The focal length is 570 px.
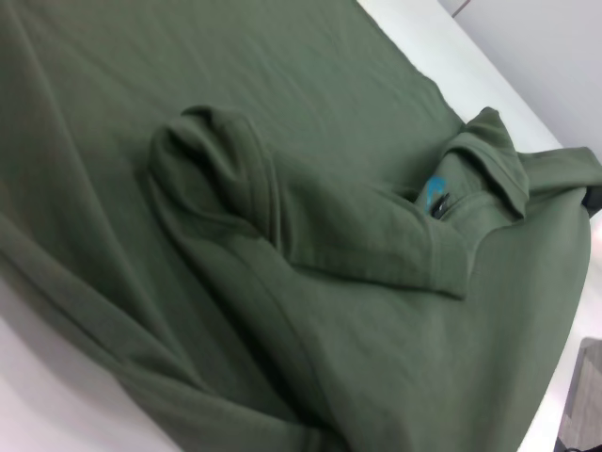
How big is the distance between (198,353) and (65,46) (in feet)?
0.521

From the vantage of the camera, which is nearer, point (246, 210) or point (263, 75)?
point (246, 210)

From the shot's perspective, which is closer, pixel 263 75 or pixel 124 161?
pixel 124 161

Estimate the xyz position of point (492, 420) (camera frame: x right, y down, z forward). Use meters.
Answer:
(0.103, 0.099, 0.301)

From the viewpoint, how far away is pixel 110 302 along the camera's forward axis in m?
0.209

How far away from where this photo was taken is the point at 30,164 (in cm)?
21.9

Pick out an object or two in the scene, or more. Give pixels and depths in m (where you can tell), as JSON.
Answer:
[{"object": "ribbed hem", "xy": [283, 208], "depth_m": 0.281}, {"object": "dark olive-green cotton shirt", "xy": [310, 123], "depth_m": 0.377}, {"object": "small blue neck label", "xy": [433, 193], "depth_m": 0.418}, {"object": "round ribbed collar", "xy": [489, 152]}]

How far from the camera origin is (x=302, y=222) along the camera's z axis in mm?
287

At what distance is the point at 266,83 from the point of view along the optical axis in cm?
37.0

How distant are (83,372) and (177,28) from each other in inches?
8.82

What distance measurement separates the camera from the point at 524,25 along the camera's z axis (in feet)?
2.848

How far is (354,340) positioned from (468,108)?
1.500 feet

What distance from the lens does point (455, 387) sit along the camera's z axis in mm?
299

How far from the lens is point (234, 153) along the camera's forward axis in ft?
0.875

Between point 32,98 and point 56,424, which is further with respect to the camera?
point 32,98

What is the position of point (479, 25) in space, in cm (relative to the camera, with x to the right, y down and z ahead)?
(28.7, -31.8, 90.1)

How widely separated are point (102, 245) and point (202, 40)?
0.601 ft

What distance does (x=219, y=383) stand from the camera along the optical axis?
0.726 ft
